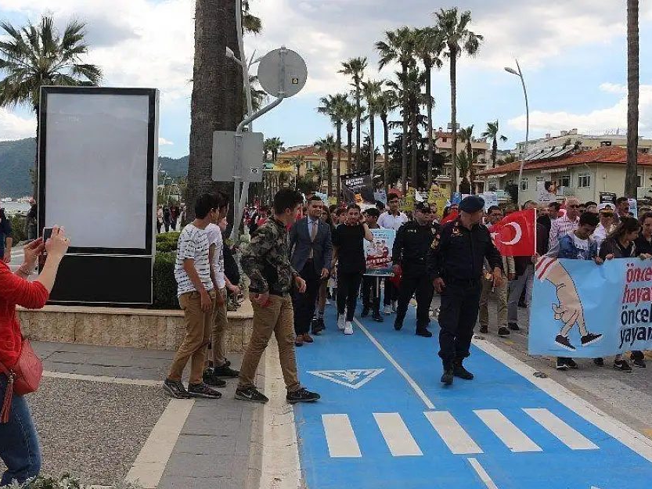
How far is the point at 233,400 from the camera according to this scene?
6431 millimetres

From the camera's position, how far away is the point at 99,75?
1101 inches

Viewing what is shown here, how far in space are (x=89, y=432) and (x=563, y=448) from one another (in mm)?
3526

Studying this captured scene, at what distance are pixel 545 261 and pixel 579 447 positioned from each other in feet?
10.1

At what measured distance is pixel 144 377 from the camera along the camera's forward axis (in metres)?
7.03

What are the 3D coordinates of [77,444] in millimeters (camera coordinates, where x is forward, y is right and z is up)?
(4924, -1740, -1396)

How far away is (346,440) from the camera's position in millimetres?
5585

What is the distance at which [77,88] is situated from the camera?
863 centimetres

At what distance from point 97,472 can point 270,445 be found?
1.43 meters

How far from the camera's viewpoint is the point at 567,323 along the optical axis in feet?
26.5

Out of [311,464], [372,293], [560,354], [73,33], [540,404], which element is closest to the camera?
[311,464]

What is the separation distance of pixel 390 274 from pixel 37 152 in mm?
5868

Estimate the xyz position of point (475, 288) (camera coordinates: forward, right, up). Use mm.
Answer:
(7490, 1563, -459)

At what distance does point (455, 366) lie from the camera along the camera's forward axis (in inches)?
299

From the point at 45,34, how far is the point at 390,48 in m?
33.8

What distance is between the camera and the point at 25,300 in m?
2.81

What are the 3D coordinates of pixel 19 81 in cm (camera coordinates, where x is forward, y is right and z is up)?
(2601, -1136, 603)

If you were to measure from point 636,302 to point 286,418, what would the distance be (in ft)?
15.2

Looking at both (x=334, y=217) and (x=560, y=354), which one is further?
(x=334, y=217)

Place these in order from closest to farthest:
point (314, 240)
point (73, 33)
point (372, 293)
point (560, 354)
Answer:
1. point (560, 354)
2. point (314, 240)
3. point (372, 293)
4. point (73, 33)

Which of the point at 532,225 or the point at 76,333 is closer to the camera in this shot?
the point at 76,333

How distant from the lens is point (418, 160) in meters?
76.2

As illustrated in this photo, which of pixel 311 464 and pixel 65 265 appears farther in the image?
pixel 65 265
